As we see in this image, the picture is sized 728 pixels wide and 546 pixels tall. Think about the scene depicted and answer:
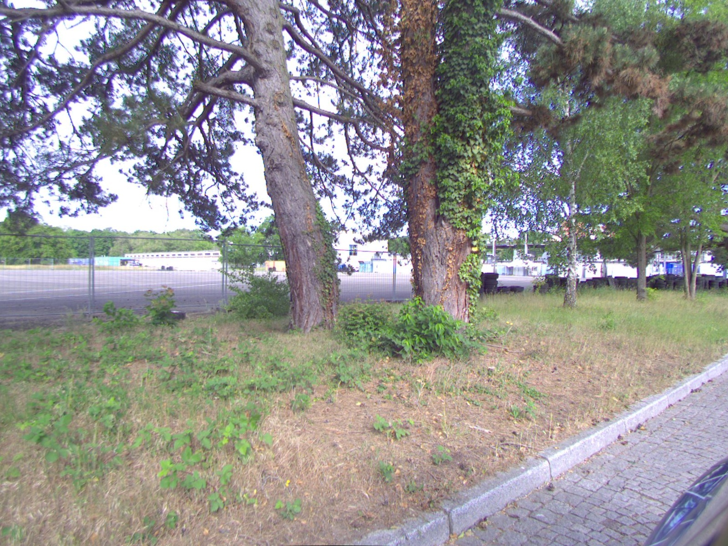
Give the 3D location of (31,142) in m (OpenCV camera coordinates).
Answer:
(-7.29, -2.75, 9.45)

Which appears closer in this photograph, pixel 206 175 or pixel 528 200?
pixel 206 175

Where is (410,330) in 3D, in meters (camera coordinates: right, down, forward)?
(0.58, 0.69, 5.70)

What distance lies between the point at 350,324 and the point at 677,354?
17.5ft

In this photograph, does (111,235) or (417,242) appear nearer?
(417,242)

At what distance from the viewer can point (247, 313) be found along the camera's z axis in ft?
36.2

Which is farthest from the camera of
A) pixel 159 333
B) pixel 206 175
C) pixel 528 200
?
pixel 528 200

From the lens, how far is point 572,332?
843cm

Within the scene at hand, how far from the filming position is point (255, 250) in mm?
12314

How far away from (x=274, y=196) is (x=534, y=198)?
1287cm

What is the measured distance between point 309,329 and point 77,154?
756 cm

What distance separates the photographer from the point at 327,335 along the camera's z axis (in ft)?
21.3

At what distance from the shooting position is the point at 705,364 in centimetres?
741

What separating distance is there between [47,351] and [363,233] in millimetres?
9331

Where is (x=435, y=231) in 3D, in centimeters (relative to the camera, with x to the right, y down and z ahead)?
(96, -54, 619)

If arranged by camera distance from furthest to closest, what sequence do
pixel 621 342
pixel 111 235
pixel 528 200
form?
pixel 528 200
pixel 111 235
pixel 621 342

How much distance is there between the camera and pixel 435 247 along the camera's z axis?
20.3ft

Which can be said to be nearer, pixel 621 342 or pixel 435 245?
pixel 435 245

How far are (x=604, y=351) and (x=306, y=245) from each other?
484 centimetres

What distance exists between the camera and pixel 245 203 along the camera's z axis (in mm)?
13305

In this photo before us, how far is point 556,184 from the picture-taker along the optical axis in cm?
1609

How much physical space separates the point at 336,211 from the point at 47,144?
23.0ft

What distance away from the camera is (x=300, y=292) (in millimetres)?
7176
